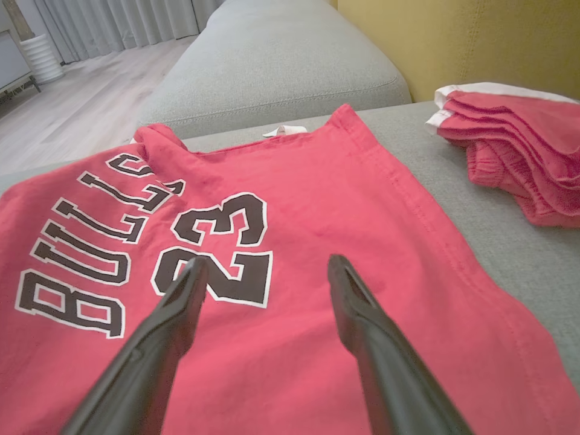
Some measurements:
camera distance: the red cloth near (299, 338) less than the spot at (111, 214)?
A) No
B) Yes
B
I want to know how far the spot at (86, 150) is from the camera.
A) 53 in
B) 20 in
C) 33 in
A
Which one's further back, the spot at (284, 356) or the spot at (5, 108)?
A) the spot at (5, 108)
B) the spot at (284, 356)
A
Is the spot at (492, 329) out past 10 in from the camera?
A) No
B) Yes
A
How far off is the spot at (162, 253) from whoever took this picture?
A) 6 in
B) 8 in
B
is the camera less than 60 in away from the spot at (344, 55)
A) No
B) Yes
B
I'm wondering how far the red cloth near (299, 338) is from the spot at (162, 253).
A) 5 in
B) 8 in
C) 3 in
A
